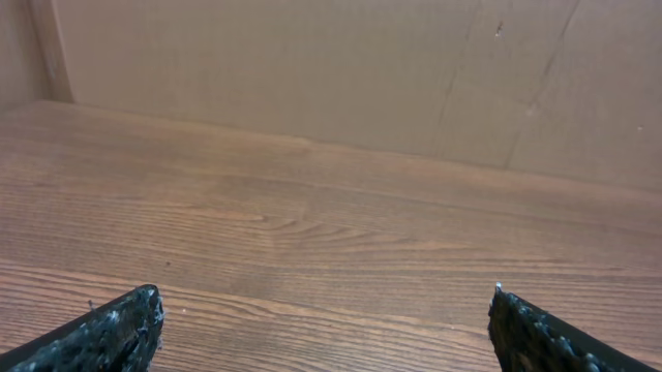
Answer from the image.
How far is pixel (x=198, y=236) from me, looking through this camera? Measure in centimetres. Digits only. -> 35.8
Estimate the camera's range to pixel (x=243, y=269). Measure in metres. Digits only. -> 0.327
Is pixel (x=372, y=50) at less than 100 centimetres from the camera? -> Yep.
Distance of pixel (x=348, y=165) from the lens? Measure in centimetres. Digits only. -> 55.2
